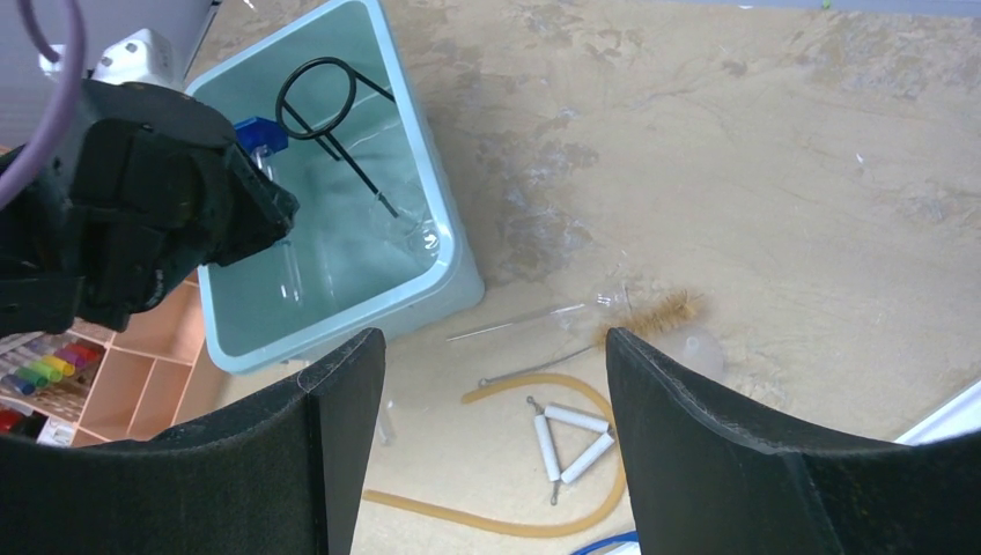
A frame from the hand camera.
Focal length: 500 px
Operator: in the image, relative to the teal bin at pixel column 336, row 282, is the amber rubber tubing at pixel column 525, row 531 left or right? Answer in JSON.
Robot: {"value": "right"}
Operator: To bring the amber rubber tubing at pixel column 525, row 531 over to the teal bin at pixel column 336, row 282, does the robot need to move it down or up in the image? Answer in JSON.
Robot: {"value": "up"}
